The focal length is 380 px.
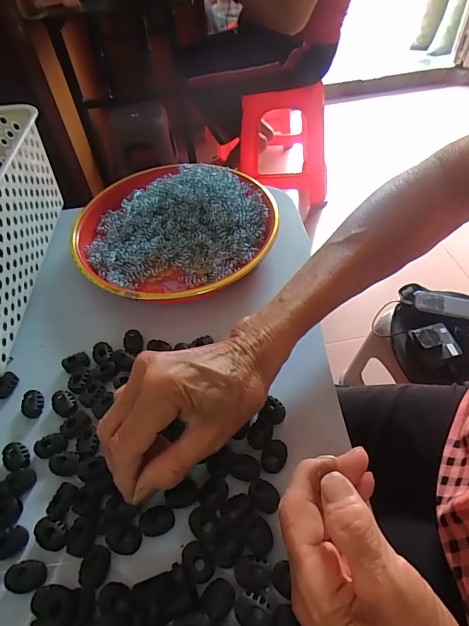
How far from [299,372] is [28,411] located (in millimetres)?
222

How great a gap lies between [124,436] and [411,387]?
1.143 ft

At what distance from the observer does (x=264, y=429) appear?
284 mm

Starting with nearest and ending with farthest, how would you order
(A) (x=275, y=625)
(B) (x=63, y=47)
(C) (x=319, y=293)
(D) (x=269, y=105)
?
(A) (x=275, y=625) → (C) (x=319, y=293) → (B) (x=63, y=47) → (D) (x=269, y=105)

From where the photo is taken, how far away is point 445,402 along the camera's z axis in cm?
41.7

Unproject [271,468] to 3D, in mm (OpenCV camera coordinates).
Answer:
(26, 108, 265)

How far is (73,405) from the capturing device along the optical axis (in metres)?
0.30

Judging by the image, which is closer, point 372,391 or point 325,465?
point 325,465

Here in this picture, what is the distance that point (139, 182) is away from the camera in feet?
1.57

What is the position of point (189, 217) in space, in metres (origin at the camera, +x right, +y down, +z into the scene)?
(-0.049, -0.104, 0.416)

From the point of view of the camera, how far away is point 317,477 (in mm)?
210

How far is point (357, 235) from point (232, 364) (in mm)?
140

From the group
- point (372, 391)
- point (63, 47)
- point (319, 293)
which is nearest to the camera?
point (319, 293)

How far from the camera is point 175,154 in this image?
2.10 metres

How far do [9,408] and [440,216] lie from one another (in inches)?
14.95

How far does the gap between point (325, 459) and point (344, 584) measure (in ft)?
0.19

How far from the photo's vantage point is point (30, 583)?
229 millimetres

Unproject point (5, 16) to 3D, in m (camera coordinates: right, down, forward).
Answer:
(-0.703, -0.909, 1.167)

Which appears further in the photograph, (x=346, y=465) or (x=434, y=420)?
(x=434, y=420)

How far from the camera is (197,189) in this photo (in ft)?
1.38

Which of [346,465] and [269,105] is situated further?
[269,105]

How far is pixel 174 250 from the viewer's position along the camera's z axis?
1.325 ft

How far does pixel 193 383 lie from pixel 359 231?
6.73 inches
